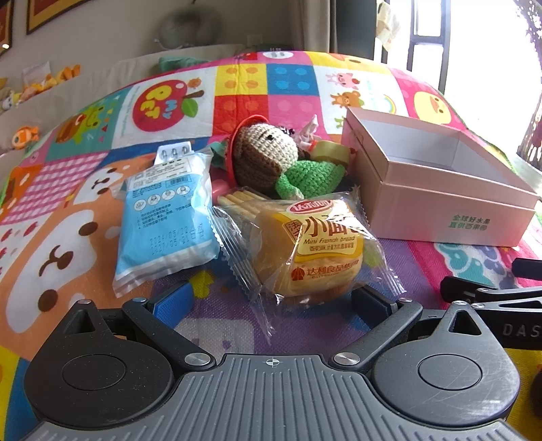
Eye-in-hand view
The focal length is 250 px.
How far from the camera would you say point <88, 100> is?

91.6 centimetres

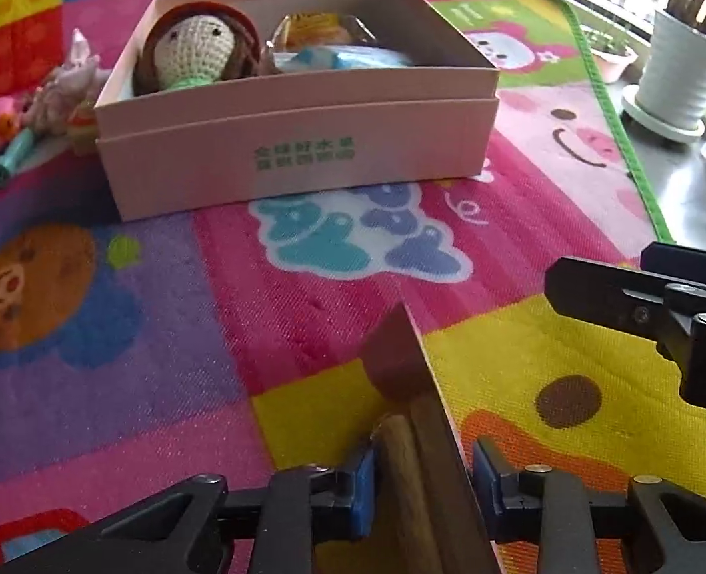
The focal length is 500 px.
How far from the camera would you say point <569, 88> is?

38.1 centimetres

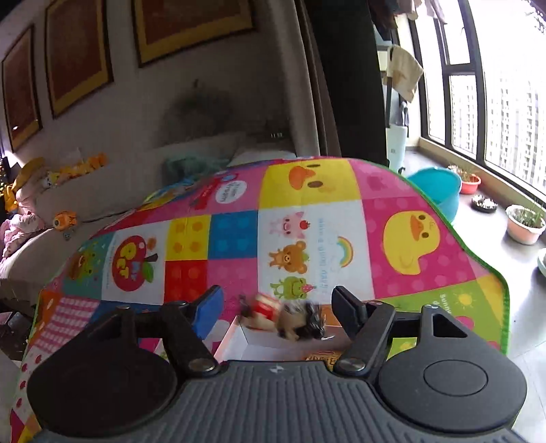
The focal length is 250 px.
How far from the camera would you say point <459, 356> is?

5.0 centimetres

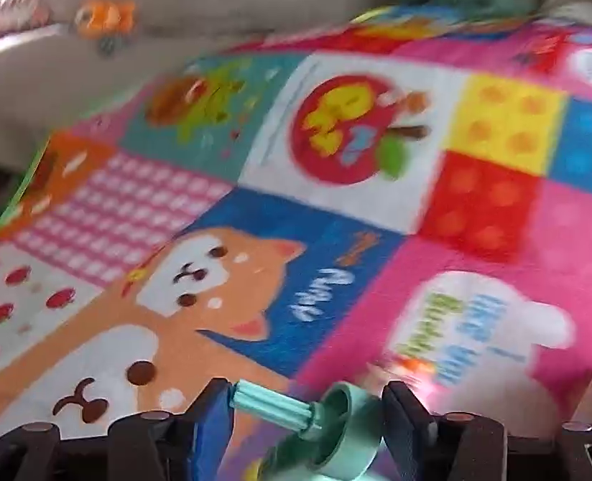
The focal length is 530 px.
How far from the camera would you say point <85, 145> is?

67.8 centimetres

